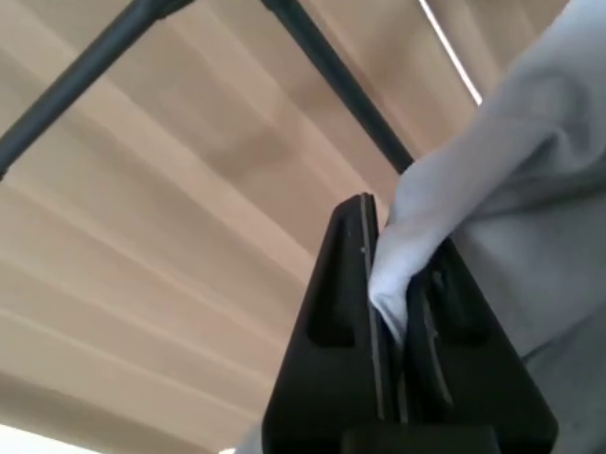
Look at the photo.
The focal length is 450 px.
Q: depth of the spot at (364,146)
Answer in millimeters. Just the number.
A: 617
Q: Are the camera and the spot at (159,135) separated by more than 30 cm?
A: yep
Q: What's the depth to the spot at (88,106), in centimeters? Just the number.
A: 56.0
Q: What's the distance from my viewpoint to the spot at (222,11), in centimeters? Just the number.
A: 49.3
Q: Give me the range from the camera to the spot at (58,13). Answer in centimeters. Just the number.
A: 50.0
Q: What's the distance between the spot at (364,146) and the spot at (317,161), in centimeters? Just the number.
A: 6.9
